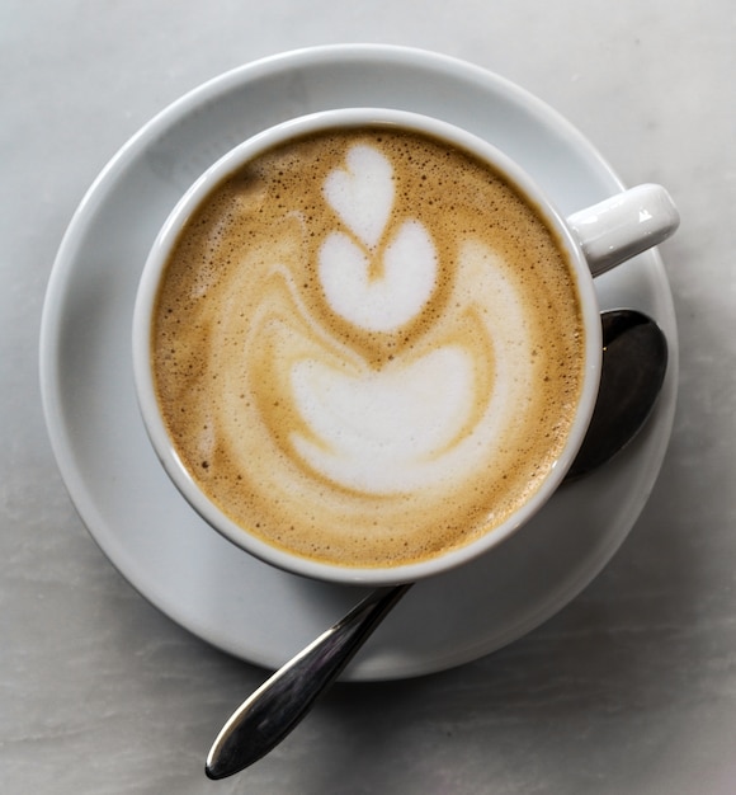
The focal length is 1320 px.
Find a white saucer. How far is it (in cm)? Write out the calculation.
Position in the image: (127, 452)
Edge pixels: (193, 92), (437, 666)
Size in the image = sqrt((437 - 193)^2 + (666 - 92)^2) = 624 px
Actual size: about 14.8 cm
Depth = focal length * actual size / size in the image = 1320 * 14.8 / 624 = 31.3 cm
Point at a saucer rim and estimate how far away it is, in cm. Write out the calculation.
Position in the image: (76, 243)
Edge pixels: (76, 212), (640, 507)
Size in the image = sqrt((640 - 76)^2 + (507 - 212)^2) = 636 px
Actual size: about 14.9 cm
Depth = focal length * actual size / size in the image = 1320 * 14.9 / 636 = 30.9 cm
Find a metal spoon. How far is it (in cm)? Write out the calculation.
Position in the image: (353, 630)
Edge pixels: (208, 775), (665, 340)
Size in the image = sqrt((665 - 208)^2 + (775 - 340)^2) = 631 px
Actual size: about 15.1 cm
Depth = focal length * actual size / size in the image = 1320 * 15.1 / 631 = 31.6 cm
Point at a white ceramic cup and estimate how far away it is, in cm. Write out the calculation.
Position in the image: (575, 234)
Edge pixels: (152, 440), (670, 200)
Size in the image = sqrt((670 - 152)^2 + (440 - 200)^2) = 571 px
Actual size: about 12.4 cm
Depth = focal length * actual size / size in the image = 1320 * 12.4 / 571 = 28.7 cm
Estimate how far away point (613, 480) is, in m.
0.32
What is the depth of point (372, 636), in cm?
31.9
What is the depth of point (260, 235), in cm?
29.1
